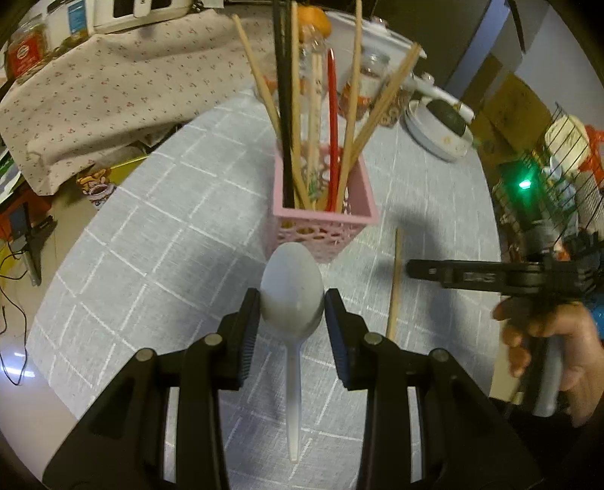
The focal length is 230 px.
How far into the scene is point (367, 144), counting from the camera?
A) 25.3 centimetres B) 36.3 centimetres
B
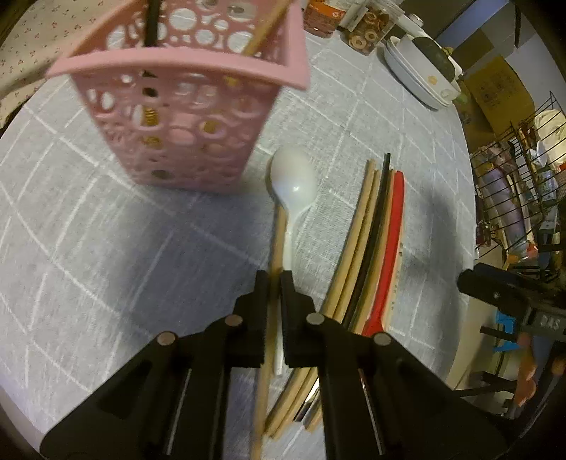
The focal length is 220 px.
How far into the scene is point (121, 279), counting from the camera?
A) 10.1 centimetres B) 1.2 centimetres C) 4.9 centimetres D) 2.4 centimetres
A
